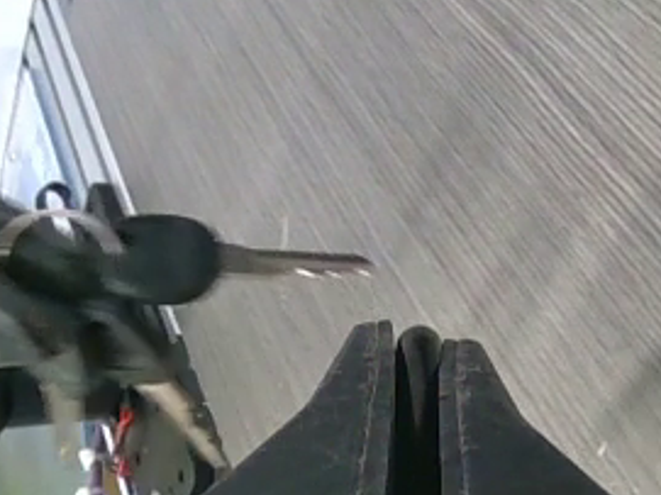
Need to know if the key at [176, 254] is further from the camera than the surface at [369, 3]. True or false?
false
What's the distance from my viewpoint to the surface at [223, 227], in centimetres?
41.1 cm
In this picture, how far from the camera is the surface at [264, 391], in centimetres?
37.7 cm
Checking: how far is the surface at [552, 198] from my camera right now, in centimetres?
23.3 cm
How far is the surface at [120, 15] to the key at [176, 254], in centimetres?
37.6 cm
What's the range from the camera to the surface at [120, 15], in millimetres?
533 mm
